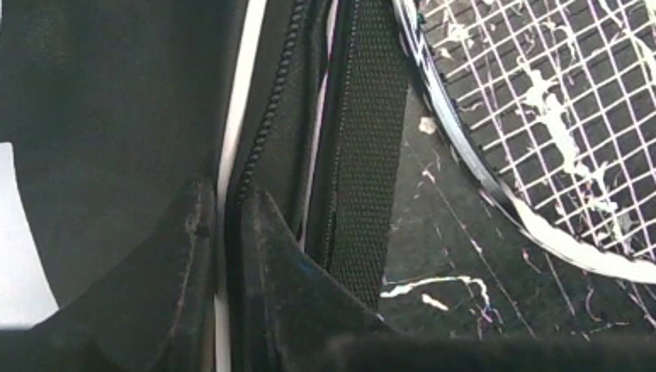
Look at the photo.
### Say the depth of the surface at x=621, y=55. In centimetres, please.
From the lens, the surface at x=621, y=55 is about 24.0 cm away.

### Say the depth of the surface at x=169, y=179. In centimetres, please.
From the lens, the surface at x=169, y=179 is about 22.1 cm away.

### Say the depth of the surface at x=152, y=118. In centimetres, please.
From the lens, the surface at x=152, y=118 is about 21.4 cm away.

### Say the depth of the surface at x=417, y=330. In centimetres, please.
From the lens, the surface at x=417, y=330 is about 26.7 cm away.

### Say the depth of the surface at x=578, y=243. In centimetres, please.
From the lens, the surface at x=578, y=243 is about 26.4 cm away.

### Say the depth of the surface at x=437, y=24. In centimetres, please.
From the lens, the surface at x=437, y=24 is about 22.4 cm away.

